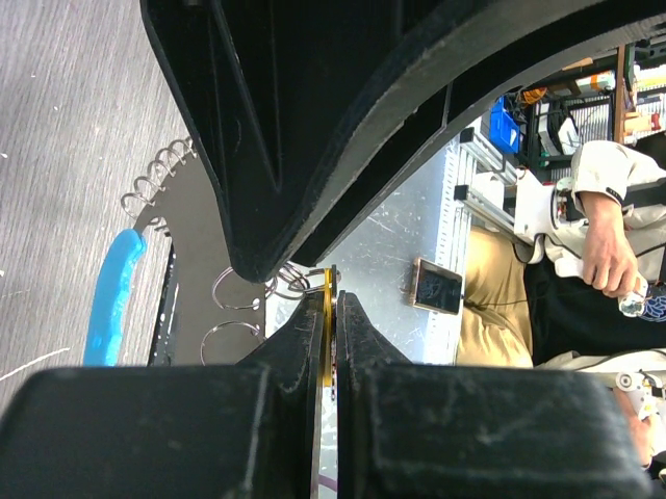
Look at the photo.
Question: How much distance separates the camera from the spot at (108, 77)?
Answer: ~0.323 meters

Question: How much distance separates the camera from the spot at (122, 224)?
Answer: ~0.333 meters

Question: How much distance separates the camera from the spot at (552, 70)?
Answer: ~0.088 meters

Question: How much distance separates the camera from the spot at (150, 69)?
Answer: ~0.347 meters

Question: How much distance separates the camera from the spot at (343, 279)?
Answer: ~0.531 meters

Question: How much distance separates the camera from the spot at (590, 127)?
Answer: ~3.306 meters

